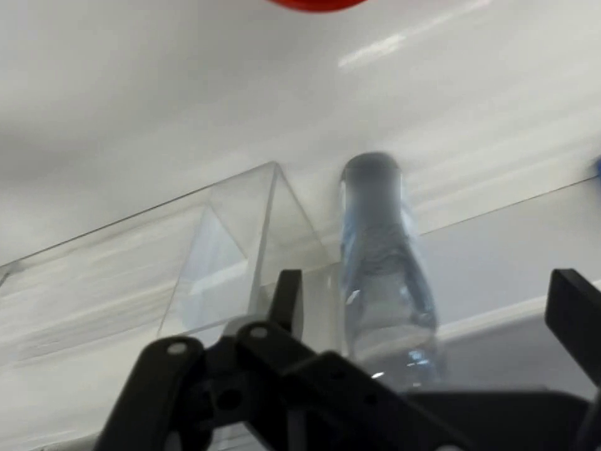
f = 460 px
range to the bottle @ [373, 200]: 0.31 meters.
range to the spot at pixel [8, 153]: 0.36 meters.
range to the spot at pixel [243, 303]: 0.24 meters.
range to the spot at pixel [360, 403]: 0.08 meters.
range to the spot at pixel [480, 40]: 0.29 meters.
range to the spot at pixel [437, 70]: 0.30 meters.
